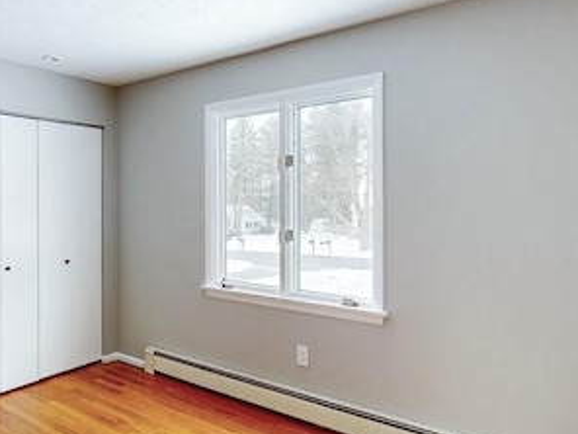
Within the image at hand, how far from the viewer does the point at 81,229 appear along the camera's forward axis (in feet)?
12.8

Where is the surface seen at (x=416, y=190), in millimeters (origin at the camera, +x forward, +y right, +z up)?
(2801, 655, 145)

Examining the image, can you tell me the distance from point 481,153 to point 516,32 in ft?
1.90

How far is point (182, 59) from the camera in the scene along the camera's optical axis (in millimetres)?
3459

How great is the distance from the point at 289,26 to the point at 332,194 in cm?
104

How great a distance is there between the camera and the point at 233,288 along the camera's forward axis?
357 cm

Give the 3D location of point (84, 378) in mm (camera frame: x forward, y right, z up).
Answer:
(3694, -1601, -1255)

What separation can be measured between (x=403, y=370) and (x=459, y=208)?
3.05ft

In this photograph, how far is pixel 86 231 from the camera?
3.94 m

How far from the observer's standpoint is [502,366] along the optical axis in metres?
2.60

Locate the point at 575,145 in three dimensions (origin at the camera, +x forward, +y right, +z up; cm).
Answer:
(241, 122, 32)

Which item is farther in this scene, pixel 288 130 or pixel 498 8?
pixel 288 130

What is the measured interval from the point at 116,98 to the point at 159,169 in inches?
32.6

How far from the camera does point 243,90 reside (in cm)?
343

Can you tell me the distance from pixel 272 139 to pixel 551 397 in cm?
208

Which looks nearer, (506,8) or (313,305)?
(506,8)

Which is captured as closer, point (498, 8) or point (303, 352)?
point (498, 8)

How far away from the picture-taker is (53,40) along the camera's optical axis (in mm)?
2890

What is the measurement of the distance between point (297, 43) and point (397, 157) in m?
1.00

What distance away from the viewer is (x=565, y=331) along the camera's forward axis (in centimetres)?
245

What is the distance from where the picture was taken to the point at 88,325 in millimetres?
3973
